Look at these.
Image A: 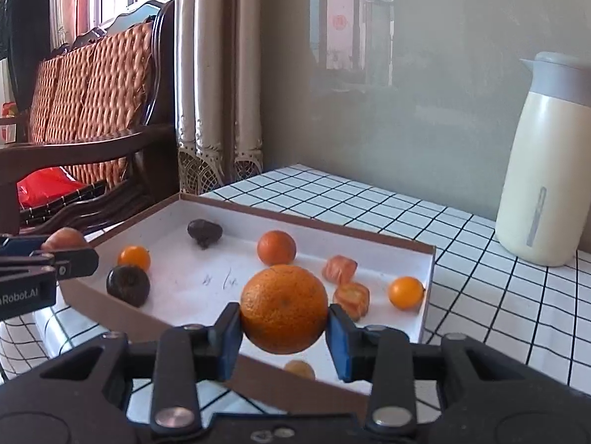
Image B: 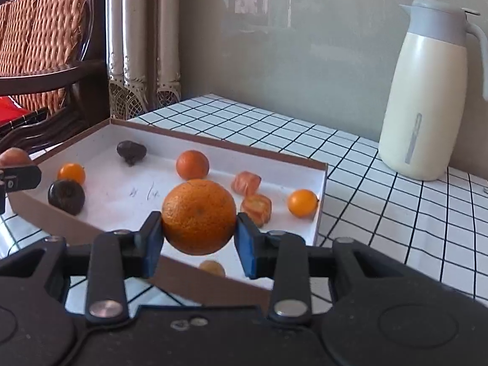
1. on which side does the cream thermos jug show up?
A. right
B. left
A.
